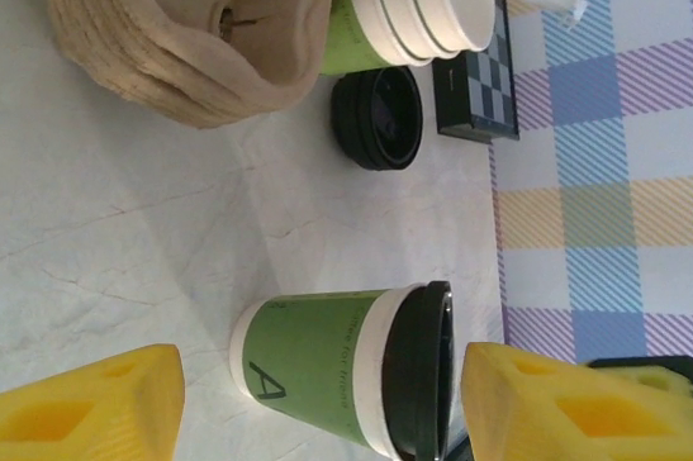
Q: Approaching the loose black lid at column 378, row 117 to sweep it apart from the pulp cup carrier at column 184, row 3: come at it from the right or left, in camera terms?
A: Left.
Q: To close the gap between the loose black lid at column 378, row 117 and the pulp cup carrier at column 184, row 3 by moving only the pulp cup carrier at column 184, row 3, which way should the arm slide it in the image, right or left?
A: Right.
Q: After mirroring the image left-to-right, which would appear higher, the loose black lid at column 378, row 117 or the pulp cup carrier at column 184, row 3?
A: The pulp cup carrier.
